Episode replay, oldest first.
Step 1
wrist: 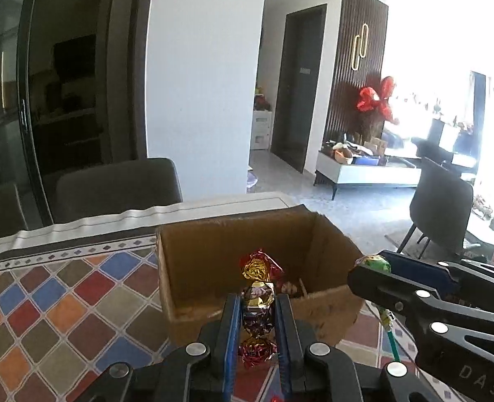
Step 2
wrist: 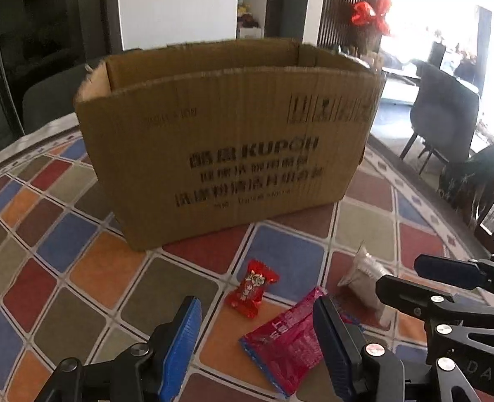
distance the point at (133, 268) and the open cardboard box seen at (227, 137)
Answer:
14.2 centimetres
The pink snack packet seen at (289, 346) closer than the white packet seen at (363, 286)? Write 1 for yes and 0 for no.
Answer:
1
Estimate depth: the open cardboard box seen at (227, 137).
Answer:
16.8 centimetres
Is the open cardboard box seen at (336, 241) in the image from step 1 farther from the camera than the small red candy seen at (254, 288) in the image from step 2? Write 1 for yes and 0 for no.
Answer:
1
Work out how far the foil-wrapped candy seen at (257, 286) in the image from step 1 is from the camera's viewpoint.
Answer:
12.1 centimetres
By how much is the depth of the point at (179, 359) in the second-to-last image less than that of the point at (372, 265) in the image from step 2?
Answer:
11.4 centimetres
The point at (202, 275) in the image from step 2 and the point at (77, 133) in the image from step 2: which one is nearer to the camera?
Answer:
The point at (202, 275) in the image from step 2
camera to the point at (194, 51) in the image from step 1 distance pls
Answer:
112.3 centimetres
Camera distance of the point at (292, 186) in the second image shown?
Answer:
22.6 centimetres
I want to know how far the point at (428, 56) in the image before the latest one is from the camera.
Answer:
230.6 centimetres
